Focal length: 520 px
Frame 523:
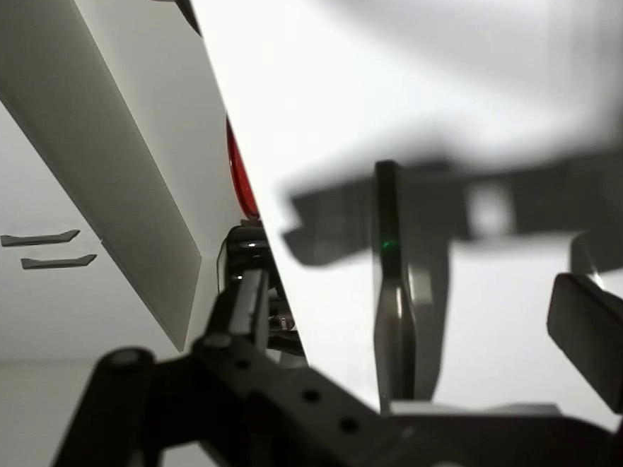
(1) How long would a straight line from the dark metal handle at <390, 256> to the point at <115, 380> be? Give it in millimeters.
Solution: 93 millimetres or so.
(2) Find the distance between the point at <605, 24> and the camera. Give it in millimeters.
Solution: 115 millimetres from the camera.
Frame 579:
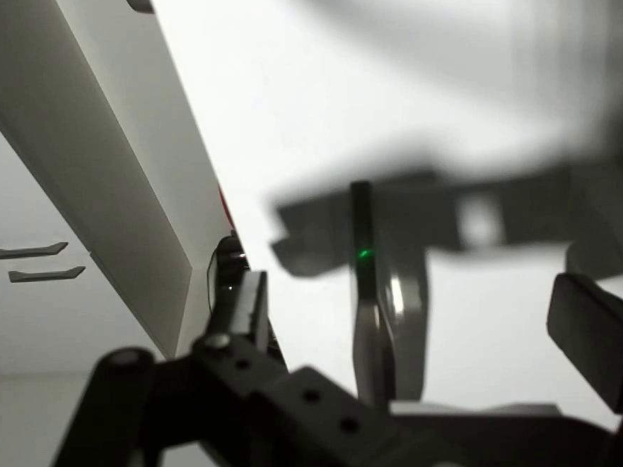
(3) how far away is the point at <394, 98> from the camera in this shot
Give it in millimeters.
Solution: The depth is 132 millimetres.
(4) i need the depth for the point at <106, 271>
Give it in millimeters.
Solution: About 1097 millimetres.
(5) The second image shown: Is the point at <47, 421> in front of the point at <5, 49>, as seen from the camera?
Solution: nope
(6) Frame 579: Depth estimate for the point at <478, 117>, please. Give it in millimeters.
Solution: I'd estimate 135 millimetres.
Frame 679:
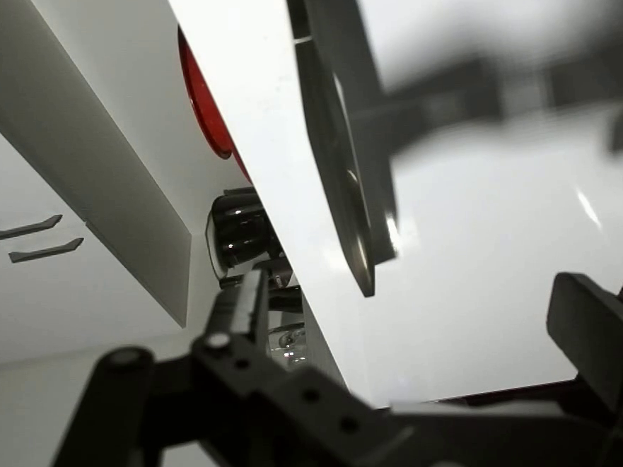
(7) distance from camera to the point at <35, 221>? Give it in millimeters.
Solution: The camera is 1019 millimetres from the point at <35, 221>.
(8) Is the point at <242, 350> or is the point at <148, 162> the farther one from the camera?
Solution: The more distant is the point at <148, 162>.
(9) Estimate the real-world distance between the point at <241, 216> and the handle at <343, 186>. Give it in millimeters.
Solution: Approximately 1194 millimetres.
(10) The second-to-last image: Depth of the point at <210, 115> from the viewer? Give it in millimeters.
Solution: Somewhere near 136 millimetres.
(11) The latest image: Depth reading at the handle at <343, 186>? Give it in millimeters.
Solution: I'd say 216 millimetres.
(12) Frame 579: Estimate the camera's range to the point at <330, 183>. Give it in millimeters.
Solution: About 151 millimetres from the camera.
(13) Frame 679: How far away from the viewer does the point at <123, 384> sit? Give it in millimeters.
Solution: Roughly 99 millimetres from the viewpoint.
